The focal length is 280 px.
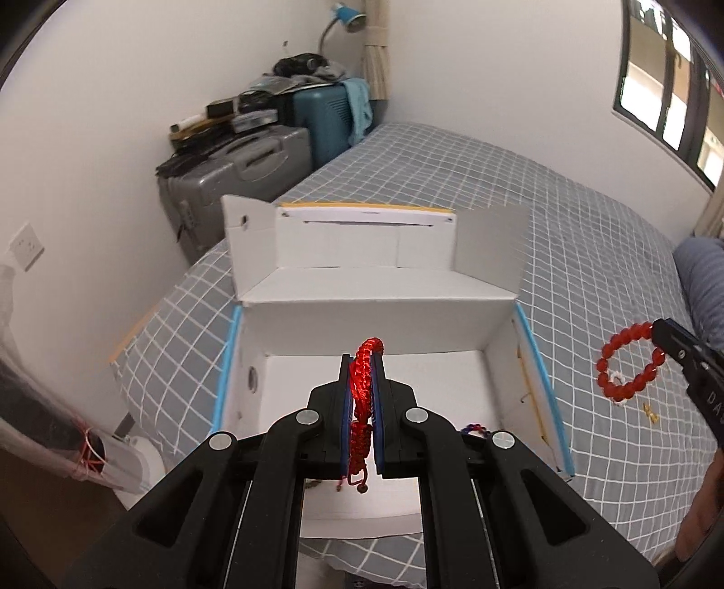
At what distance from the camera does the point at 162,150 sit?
57.0cm

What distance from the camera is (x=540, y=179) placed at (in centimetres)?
83.0

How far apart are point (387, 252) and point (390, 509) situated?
42.1 cm

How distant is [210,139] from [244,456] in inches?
32.01

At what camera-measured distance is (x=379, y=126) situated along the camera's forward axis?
3.363ft

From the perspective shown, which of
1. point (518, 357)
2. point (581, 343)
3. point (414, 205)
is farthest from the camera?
point (414, 205)

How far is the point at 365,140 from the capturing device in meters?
0.957

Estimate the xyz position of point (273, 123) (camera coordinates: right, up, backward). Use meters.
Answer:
(-0.277, 0.555, -0.728)

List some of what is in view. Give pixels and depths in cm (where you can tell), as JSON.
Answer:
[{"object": "open white box", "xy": [376, 326], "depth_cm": 33.5}, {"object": "red braided cord bracelet", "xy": [364, 390]}]

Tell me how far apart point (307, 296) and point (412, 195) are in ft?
1.808

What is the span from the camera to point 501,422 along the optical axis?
0.323 metres

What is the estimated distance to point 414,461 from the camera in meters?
0.062

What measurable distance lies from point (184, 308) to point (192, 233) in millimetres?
341

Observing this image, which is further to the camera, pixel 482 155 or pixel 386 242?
pixel 482 155

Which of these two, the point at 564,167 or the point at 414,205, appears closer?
the point at 414,205

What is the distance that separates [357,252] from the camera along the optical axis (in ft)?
1.672

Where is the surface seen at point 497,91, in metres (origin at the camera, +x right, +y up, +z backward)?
(0.551, 0.827, -0.784)

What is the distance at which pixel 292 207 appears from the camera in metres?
0.481
